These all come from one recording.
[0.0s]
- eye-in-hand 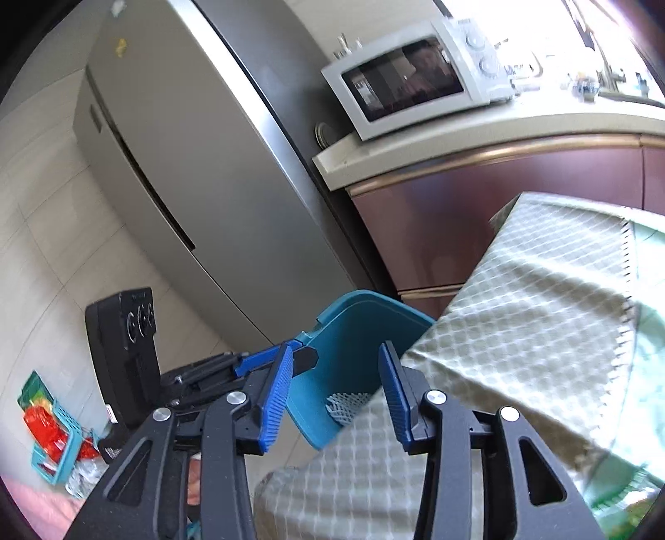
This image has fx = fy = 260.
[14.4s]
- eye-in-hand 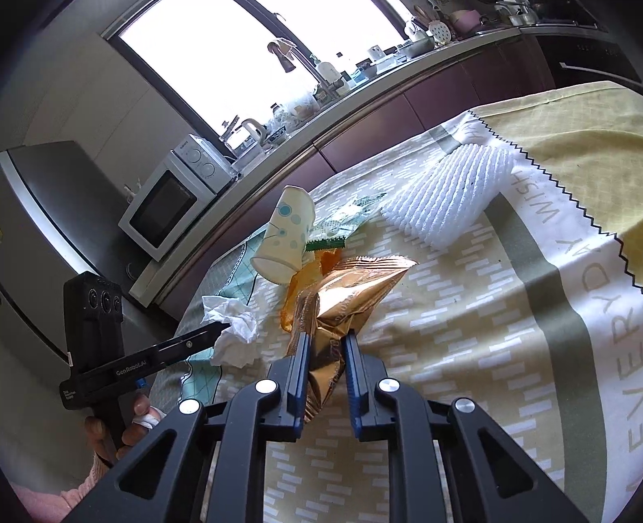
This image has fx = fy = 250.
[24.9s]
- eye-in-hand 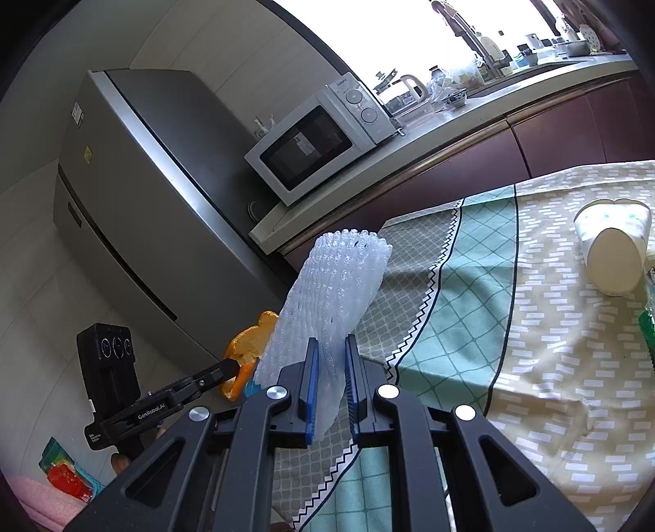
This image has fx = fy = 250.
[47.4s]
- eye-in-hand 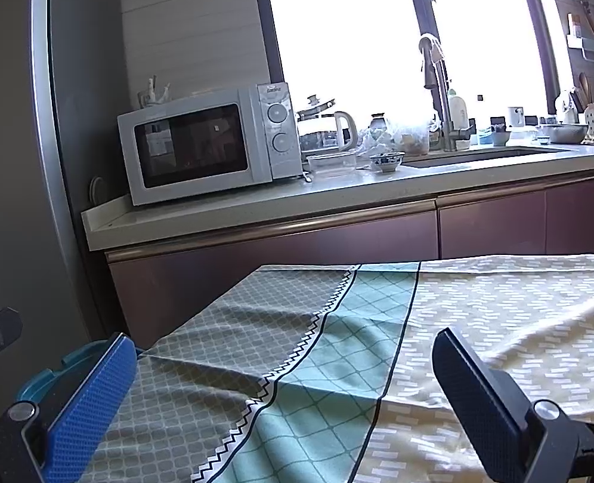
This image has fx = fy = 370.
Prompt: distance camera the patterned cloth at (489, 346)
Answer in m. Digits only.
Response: 0.287

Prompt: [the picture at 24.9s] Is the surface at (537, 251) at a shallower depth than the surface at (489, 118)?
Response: Yes

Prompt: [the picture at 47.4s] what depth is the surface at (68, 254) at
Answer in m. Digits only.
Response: 0.630

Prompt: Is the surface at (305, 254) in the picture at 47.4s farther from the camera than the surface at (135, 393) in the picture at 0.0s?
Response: Yes

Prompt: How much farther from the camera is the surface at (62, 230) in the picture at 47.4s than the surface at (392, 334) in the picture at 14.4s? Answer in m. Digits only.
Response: 0.477

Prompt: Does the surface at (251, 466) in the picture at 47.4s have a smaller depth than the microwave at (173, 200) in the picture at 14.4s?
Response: Yes

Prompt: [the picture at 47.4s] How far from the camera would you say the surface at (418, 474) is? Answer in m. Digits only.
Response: 0.179

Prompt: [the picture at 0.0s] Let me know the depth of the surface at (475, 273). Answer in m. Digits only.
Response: 0.217

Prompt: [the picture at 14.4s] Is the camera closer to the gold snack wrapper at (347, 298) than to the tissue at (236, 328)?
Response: Yes

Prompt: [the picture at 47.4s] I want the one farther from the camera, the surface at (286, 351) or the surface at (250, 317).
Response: surface at (250, 317)

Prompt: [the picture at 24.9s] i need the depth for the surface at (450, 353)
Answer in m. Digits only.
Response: 0.184

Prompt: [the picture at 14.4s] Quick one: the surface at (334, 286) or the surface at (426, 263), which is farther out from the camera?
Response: surface at (426, 263)

